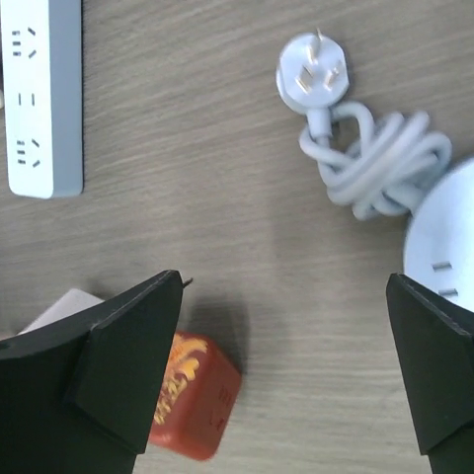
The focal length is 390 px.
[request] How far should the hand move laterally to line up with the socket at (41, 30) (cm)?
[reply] I'd say 15.4 centimeters to the left.
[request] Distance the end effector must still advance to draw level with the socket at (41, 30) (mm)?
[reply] Looks like 171 millimeters.
